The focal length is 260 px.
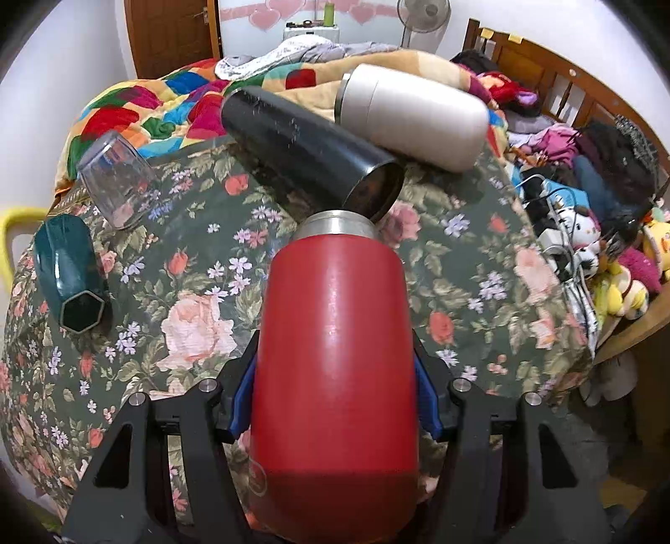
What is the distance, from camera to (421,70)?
44.7cm

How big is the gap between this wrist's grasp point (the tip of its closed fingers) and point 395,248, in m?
0.082

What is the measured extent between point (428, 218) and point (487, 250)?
56 millimetres

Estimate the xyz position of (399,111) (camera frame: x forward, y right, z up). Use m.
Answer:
(0.183, 0.053, 0.133)

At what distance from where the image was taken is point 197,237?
17.8 cm

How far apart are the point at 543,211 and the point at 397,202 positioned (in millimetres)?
454

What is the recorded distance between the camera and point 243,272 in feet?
0.541

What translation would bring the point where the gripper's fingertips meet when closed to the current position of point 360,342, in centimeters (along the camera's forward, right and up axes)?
(-5.2, 0.8, 1.2)

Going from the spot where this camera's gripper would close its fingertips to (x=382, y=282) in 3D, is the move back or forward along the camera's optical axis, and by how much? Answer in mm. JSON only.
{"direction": "back", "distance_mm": 38}

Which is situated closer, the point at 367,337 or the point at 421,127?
the point at 367,337

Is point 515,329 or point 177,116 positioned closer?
point 515,329

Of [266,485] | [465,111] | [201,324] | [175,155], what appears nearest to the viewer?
[266,485]

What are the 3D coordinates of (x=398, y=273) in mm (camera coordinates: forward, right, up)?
(102, 25, -1)

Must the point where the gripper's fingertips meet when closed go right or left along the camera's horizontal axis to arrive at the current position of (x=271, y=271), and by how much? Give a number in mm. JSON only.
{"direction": "left", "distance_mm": 27}

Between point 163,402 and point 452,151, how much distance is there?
0.249m

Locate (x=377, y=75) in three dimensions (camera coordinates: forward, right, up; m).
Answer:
(0.179, 0.037, 0.173)

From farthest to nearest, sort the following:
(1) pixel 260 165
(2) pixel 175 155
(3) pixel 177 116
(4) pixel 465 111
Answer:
(3) pixel 177 116 > (2) pixel 175 155 > (1) pixel 260 165 > (4) pixel 465 111

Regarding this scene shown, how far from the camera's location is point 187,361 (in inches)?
5.18

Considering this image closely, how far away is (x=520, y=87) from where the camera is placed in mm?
600

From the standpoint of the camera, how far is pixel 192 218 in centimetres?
18.7

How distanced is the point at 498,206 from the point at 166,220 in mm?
308

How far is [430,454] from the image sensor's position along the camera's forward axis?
0.111 metres

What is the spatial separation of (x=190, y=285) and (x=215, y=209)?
7.0cm

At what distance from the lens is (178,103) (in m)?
0.537

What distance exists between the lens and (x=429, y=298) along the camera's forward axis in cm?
16.0

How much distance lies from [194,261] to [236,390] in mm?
126
